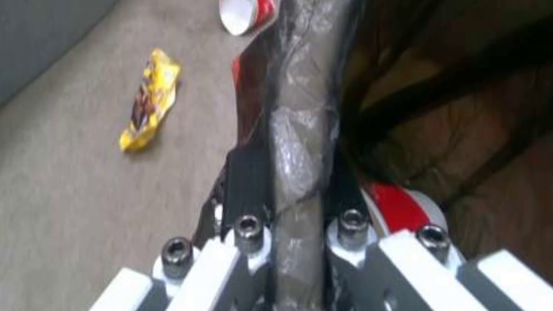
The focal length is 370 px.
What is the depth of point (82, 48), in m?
0.79
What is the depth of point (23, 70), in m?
0.69
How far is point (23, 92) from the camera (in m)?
0.70
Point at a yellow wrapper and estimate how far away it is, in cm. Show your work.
Pixel: (155, 98)
Edges: (136, 149), (169, 58)
Size in the image = √((169 - 136)² + (149 - 58)²) = 97 px
Physical size ≈ 17.5 cm
Distance from the camera = focal length · physical size / size in the image = 370 · 17.5 / 97 = 66.8 cm
